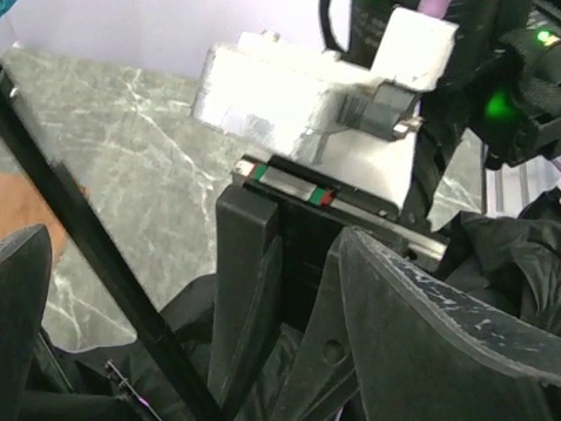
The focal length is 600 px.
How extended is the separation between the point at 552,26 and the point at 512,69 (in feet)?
0.143

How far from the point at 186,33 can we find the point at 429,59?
0.720 m

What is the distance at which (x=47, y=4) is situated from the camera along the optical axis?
0.830 meters

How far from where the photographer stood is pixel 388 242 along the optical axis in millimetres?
200

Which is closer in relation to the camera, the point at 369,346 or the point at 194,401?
the point at 369,346

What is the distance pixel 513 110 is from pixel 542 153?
30mm

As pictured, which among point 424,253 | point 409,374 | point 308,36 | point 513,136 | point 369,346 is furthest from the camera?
point 308,36

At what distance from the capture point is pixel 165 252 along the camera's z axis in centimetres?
65.4

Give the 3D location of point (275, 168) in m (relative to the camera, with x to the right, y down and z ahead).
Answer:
(-0.002, -0.015, 0.216)

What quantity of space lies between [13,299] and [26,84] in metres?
0.794

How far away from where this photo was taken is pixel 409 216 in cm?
21.8

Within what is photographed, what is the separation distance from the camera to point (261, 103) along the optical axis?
0.533 feet

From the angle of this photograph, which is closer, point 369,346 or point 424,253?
point 369,346

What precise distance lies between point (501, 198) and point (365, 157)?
577 millimetres

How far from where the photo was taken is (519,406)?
6.5 centimetres

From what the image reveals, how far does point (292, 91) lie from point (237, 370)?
0.120 m

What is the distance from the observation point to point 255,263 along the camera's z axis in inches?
8.49

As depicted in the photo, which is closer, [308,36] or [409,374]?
[409,374]

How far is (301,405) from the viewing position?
0.223 metres

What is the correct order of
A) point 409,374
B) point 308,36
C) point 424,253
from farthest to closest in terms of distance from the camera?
point 308,36, point 424,253, point 409,374

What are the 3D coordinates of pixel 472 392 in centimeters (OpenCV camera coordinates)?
(2.3, 2.2, 7.6)

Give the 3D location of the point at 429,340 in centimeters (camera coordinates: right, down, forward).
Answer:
(2.1, 1.9, 9.1)

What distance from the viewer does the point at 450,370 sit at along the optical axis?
8.3 centimetres
